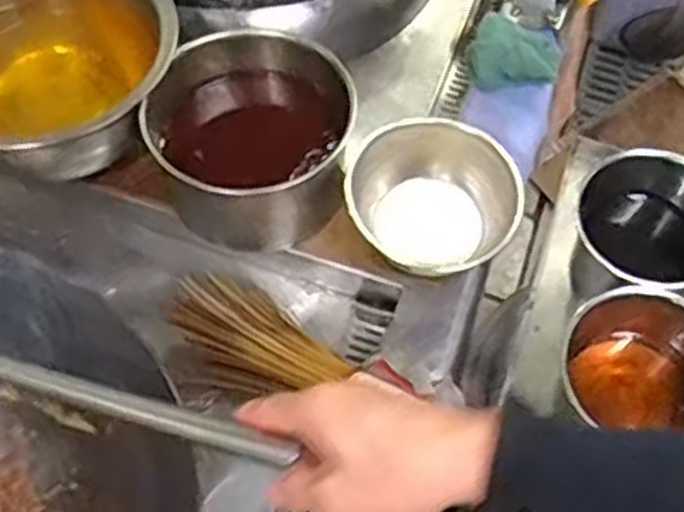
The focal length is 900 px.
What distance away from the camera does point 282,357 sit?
842 millimetres

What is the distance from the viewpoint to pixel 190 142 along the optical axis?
2.867 ft

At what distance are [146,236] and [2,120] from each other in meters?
0.191

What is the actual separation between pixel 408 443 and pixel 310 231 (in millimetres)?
458

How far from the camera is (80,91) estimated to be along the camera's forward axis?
3.203ft

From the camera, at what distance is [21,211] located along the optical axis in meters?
1.011

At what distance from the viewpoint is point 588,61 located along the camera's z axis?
1.924 m

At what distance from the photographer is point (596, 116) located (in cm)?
193.6

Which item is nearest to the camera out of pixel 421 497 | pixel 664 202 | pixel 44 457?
pixel 421 497

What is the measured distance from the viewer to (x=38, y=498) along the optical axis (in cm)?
75.6

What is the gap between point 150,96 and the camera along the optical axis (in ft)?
2.795

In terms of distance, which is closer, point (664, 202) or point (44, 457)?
point (44, 457)

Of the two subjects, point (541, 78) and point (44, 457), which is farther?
point (541, 78)

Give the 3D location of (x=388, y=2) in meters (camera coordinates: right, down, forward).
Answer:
(0.059, -0.315, 1.091)

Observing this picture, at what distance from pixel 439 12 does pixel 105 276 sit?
0.530m

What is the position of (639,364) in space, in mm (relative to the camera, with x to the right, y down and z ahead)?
(297, 107, 878)

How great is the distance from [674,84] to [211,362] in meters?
1.449

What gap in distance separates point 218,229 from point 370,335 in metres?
0.188

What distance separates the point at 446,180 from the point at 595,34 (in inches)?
51.17

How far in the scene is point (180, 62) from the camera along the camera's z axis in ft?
2.806

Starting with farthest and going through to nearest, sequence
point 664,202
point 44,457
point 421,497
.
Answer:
point 664,202 → point 44,457 → point 421,497

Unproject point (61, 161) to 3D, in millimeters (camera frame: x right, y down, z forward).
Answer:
(-267, -92, 877)
